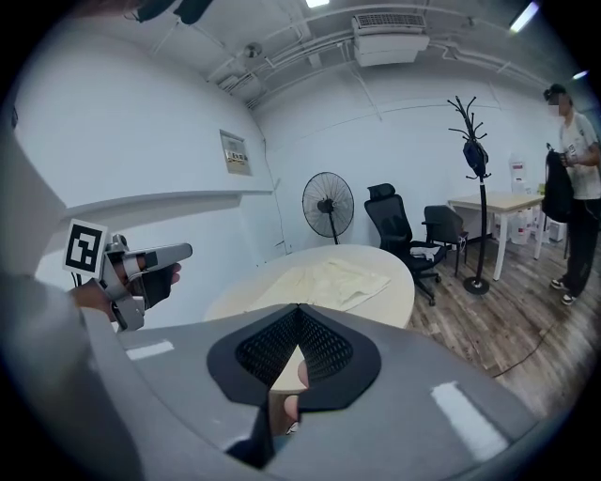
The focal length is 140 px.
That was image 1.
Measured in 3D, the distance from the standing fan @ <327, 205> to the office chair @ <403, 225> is 3.0 feet.
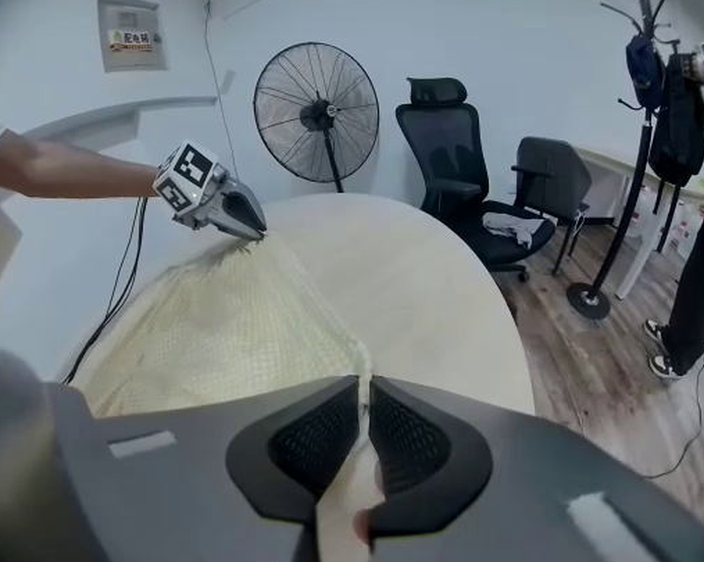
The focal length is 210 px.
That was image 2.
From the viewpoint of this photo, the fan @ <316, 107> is 3.1 feet away.
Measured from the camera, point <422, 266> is 0.7 feet away.
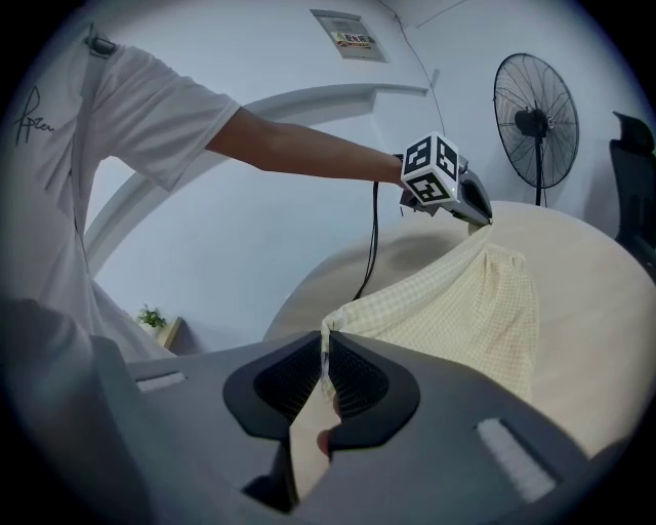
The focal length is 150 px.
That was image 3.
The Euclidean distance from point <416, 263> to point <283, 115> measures 3.2 feet.
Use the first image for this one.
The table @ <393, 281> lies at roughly 1.5 feet from the camera.
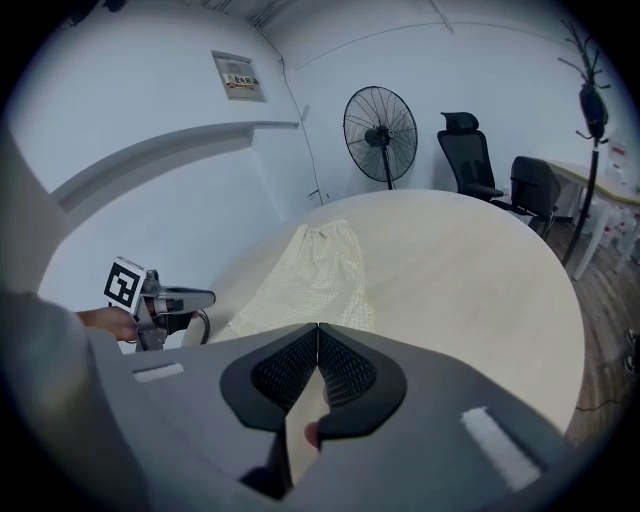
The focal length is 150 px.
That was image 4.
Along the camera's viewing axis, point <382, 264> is 0.9 feet out.
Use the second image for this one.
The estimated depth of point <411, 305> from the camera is 0.6 feet.
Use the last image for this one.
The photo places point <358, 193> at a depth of 5.5 feet.
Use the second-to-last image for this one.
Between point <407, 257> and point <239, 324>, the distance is 3.4 feet.
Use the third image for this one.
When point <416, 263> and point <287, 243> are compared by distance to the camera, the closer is point <416, 263>.
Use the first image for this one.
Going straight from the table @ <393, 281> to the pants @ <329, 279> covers 0.9 feet.
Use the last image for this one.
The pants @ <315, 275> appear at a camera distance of 1.1 feet.
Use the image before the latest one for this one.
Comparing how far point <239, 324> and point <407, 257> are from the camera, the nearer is point <407, 257>.
